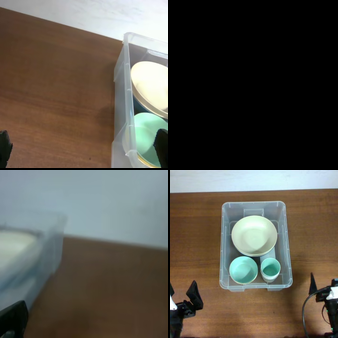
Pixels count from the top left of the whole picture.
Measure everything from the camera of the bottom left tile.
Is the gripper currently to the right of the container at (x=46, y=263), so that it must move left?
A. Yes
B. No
A
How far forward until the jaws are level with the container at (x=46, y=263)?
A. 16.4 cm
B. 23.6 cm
B
